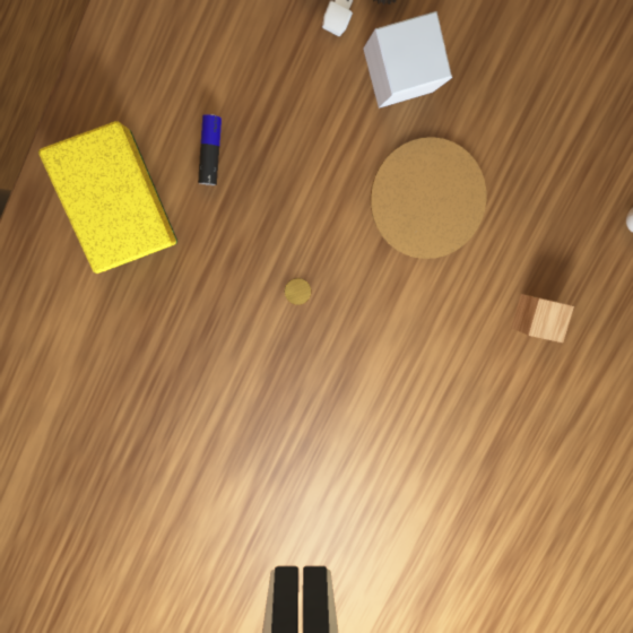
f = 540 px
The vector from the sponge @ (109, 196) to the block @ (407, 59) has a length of 9.1 inches.
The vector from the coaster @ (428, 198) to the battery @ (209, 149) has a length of 7.0 inches.
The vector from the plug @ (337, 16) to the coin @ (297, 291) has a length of 8.2 inches.
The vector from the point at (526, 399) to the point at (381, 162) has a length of 9.7 inches.
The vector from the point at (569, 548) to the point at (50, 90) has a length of 44.0 inches.
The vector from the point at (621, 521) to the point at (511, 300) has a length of 9.8 inches.
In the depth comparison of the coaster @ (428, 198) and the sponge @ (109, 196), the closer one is the sponge.
